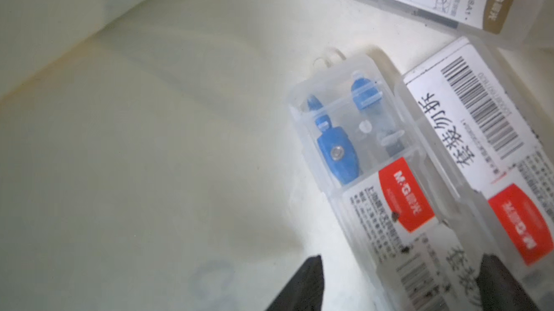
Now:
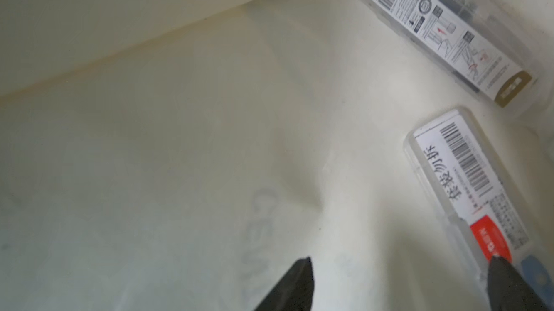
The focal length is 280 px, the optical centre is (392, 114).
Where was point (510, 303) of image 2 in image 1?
on the gripper
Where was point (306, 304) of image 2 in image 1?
on the gripper
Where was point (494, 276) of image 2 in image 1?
on the gripper
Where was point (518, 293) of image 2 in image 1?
on the gripper
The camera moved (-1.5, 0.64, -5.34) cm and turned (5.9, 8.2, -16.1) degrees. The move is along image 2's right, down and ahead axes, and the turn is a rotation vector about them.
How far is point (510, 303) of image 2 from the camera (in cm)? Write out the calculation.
Match in image 1: it moves with the camera, so can't triangulate
Depth ≈ 7.7 cm
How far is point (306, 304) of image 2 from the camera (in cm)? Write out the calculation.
Match in image 1: it moves with the camera, so can't triangulate
Depth ≈ 9.0 cm
